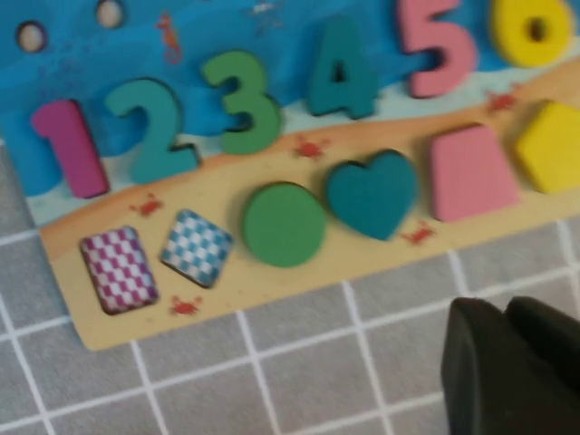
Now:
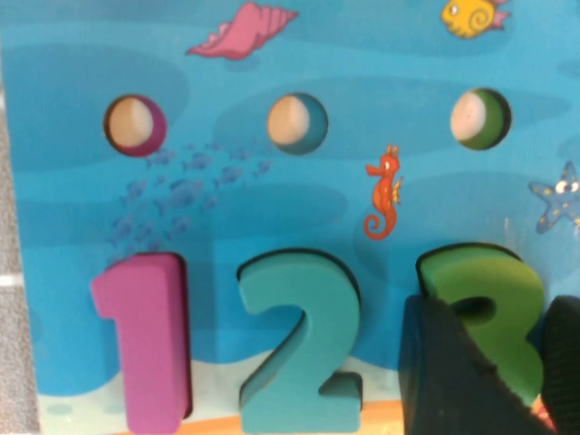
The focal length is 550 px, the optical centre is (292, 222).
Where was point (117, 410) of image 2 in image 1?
[70, 196]
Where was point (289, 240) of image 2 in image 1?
[128, 76]
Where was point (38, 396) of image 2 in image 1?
[26, 198]
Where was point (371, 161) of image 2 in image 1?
[156, 21]
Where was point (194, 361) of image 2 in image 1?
[102, 158]
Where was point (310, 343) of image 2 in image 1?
[153, 125]
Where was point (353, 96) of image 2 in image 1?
out of view
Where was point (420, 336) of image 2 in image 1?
on the gripper
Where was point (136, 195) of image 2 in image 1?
[42, 73]
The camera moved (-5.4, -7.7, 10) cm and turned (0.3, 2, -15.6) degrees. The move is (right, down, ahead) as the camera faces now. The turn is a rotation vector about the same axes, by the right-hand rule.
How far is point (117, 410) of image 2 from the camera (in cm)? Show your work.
Same point in image 1: (70, 196)
Lens distortion: small
Without the rotation = (70, 196) rotated by (-0.3, -2, 15.6) degrees = (63, 136)
Parallax in y = 136 - 410 = -274 px
Pixels from centre = 136 - 222 = -86 px
Depth = (focal length · move down - pixels from centre · move ahead) / parallax = (550 · (-7.7) - (-86) · 10) / (-274) = (-4235 - (-860)) / (-274) = -3375 / (-274) = 12.3 cm
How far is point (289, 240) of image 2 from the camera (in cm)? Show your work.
Same point in image 1: (128, 76)
Lens distortion: small
Without the rotation = (128, 76) rotated by (-0.3, -2, 15.6) degrees = (153, 36)
Parallax in y = 36 - 240 = -204 px
Pixels from centre = 36 - 222 = -186 px
Depth = (focal length · move down - pixels from centre · move ahead) / parallax = (550 · (-7.7) - (-186) · 10) / (-204) = (-4235 - (-1860)) / (-204) = -2375 / (-204) = 11.6 cm
